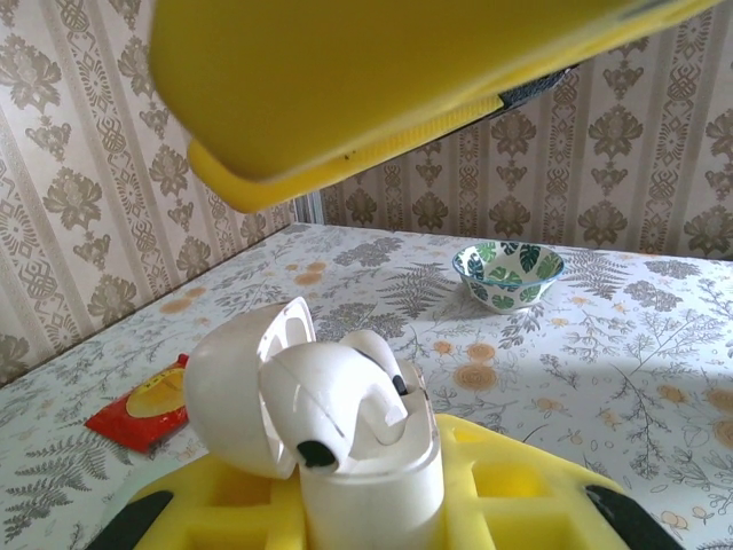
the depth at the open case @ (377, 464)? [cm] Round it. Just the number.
6
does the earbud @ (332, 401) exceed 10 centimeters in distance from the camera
no
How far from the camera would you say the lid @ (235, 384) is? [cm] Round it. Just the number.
7
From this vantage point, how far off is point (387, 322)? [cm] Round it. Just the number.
52
